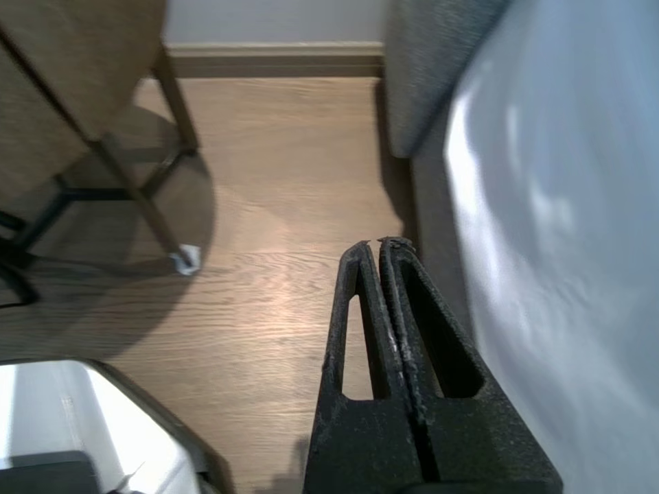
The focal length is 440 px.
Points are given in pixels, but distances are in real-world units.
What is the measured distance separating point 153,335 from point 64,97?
21.74 inches

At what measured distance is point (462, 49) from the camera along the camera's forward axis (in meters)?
0.38

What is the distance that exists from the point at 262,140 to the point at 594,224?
72.3 cm

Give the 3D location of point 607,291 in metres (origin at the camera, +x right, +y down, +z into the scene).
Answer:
(0.171, 0.027, 0.282)

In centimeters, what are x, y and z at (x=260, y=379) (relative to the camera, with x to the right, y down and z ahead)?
(-12.0, 23.1, 76.4)

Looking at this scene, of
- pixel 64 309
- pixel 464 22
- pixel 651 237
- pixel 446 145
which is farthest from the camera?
pixel 64 309

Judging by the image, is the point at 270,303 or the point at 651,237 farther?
the point at 270,303

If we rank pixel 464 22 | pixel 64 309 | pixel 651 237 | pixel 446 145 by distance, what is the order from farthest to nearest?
pixel 64 309
pixel 446 145
pixel 464 22
pixel 651 237

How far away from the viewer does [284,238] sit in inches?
33.27

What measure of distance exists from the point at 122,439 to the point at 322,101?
750 mm

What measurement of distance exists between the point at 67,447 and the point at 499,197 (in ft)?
1.55

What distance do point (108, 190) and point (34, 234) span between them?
143 mm

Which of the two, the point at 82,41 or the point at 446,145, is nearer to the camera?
the point at 82,41

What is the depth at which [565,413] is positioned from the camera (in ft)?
1.08

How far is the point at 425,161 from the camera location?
0.57m

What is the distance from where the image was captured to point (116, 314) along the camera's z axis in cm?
75.9

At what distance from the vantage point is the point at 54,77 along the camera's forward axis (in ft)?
0.88

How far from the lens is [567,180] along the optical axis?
29.2 cm

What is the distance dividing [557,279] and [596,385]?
0.07 metres

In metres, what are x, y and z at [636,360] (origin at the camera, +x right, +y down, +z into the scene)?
(0.178, 0.066, 0.267)

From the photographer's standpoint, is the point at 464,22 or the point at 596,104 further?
the point at 464,22

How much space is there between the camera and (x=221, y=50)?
2.821ft

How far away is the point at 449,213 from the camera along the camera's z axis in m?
0.50
